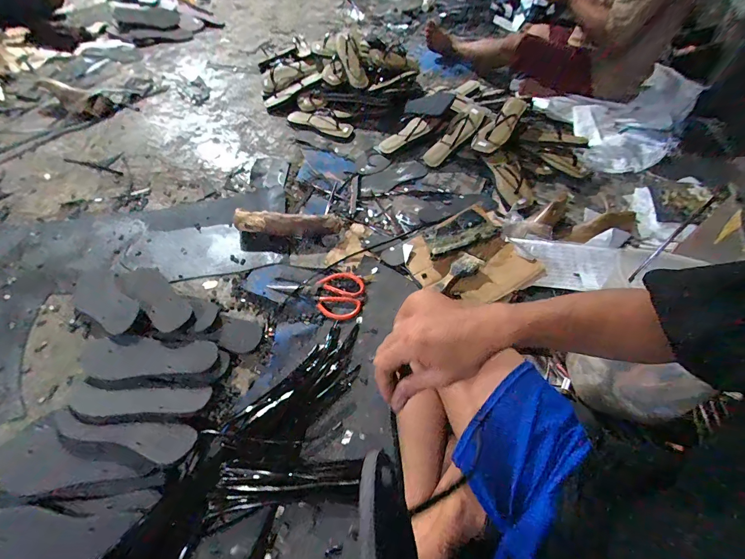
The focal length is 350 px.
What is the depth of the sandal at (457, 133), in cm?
106.6
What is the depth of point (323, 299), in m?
0.742
